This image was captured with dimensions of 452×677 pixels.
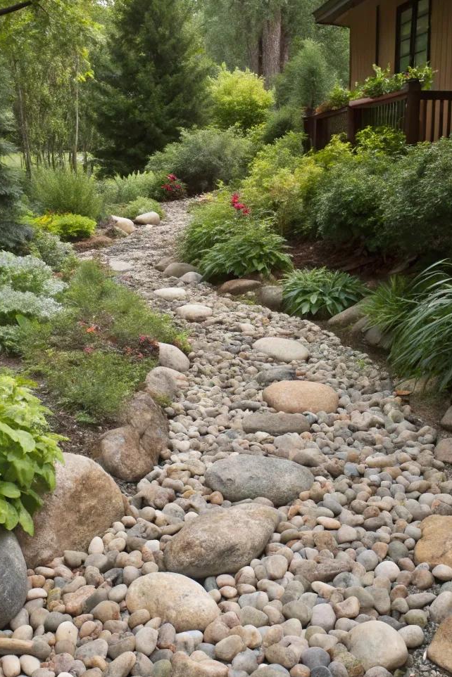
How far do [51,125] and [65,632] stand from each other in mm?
14676

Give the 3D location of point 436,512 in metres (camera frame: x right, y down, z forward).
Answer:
(0.96, 0.78, 3.17)

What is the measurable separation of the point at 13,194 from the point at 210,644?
7530mm

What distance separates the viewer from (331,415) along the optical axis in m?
4.32

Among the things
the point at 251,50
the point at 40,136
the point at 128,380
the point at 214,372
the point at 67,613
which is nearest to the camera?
the point at 67,613

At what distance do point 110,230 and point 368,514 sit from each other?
813cm

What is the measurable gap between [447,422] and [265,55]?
20011 mm

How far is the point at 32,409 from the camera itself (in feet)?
8.59

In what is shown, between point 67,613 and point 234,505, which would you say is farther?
point 234,505

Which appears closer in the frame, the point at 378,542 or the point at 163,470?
the point at 378,542

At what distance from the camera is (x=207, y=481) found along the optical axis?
3.44 metres

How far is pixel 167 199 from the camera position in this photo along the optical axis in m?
13.6

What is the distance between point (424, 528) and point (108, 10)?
953 cm

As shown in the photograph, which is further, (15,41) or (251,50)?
(251,50)

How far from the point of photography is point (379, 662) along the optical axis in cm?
227

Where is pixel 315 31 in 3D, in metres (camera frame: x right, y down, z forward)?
(2.96, -10.18, 21.57)

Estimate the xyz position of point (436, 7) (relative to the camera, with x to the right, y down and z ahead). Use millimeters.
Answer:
(2882, -4545, 8937)

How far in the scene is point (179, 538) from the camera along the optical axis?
2.81 meters

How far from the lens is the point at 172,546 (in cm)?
280

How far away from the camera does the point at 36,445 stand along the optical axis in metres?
2.56

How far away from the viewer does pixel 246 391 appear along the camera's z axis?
15.5 feet

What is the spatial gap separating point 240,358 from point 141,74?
12.3 meters

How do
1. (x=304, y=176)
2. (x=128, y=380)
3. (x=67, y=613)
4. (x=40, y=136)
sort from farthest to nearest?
(x=40, y=136) → (x=304, y=176) → (x=128, y=380) → (x=67, y=613)
